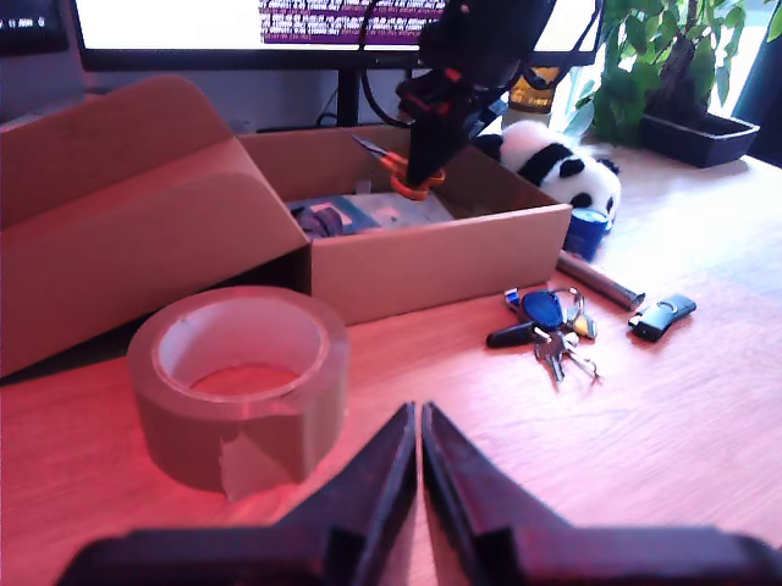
Suppose the robot picks up the scissors near (389, 159), then the tape roll near (240, 446). Which way does its hand move between the picks, right or left?
A) left
B) right
Answer: A)
Split the photo with one vertical cut so the scissors near (389, 159) and the tape roll near (240, 446) land in different parts: is the tape roll near (240, 446) in the right or left part?
A) right
B) left
Answer: B)
Say the box near (137, 204) is blown leftward. Does it drift toward the middle or the edge of the image?
A) the edge
B) the middle
Answer: A)
Does the part of the box near (137, 204) lie within pixel columns width / 2 to width?
A) no
B) yes
Answer: A)
Moving straight at a fixed speed, which of the scissors near (389, 159) or the tape roll near (240, 446) would take the camera more seconds to touch?
A) the tape roll
B) the scissors
Answer: B)
